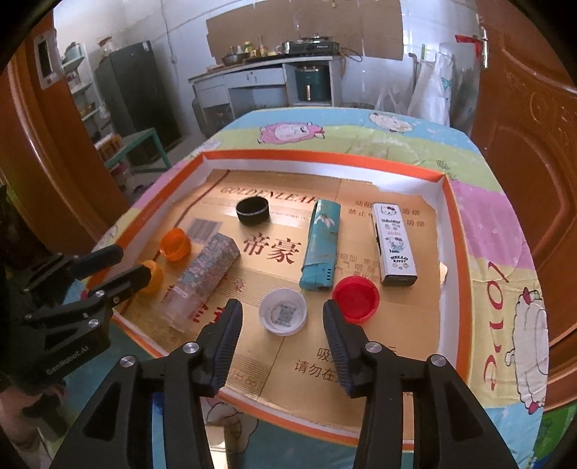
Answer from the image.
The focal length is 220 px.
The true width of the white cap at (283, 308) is 0.030 metres.
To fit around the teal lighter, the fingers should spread 0.021 metres.
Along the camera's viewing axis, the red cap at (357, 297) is 0.135 metres out.
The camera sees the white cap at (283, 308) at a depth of 0.143 metres.
